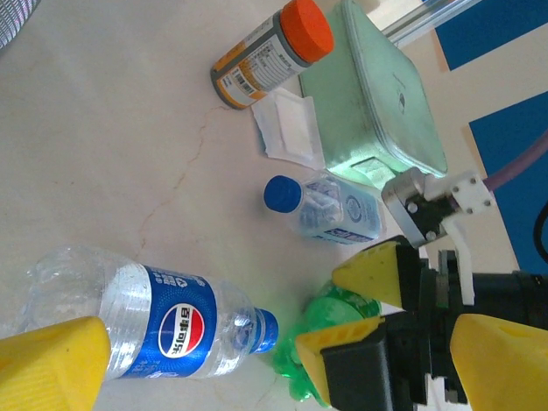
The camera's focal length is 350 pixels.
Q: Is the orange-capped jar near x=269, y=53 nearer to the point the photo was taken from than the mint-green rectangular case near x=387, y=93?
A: yes
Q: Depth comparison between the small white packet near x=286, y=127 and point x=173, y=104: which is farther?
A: Between the small white packet near x=286, y=127 and point x=173, y=104, the object deeper in the scene is the small white packet near x=286, y=127.
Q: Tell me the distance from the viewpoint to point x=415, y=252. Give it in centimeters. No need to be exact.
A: The distance from the camera to point x=415, y=252 is 27 cm.
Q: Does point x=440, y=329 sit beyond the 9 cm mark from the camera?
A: yes
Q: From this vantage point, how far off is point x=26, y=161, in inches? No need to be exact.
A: The distance between the lens and point x=26, y=161 is 8 in.
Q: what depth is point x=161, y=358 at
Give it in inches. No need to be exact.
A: The distance between the lens and point x=161, y=358 is 6 in.
